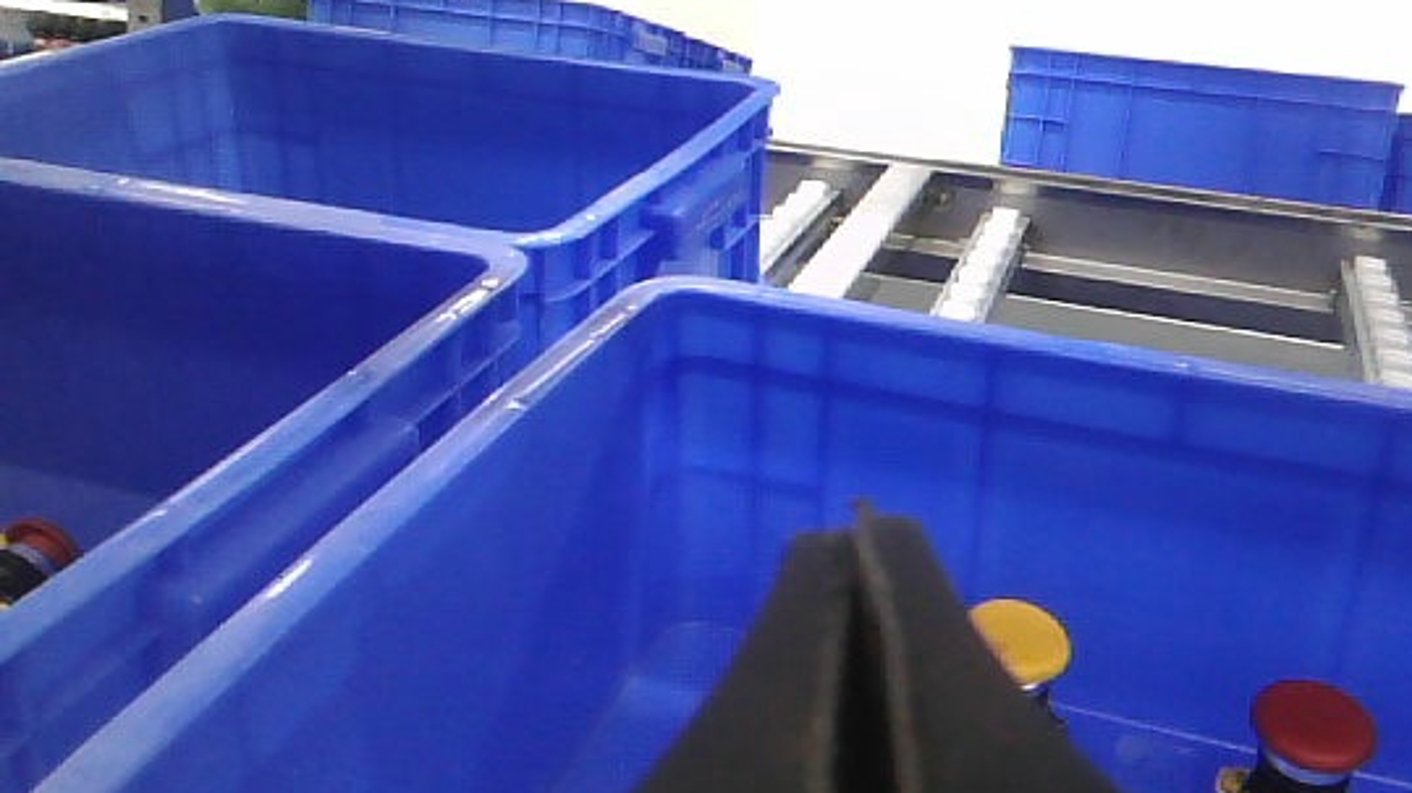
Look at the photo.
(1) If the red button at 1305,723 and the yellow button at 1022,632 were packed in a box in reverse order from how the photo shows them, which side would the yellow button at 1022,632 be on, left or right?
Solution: Right.
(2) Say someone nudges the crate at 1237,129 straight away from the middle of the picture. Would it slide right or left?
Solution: Right.
